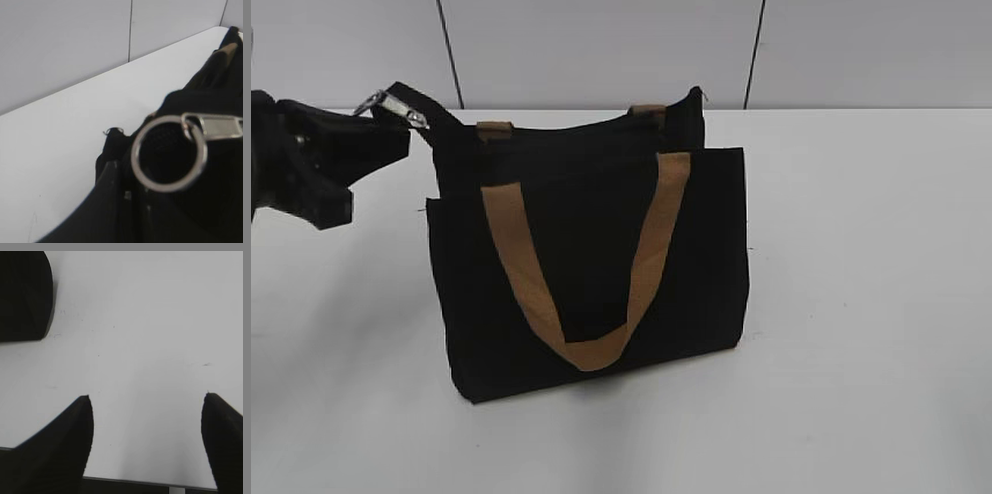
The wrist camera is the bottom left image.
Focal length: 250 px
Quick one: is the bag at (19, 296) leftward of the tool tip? Yes.
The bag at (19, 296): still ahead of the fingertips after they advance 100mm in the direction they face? Yes.
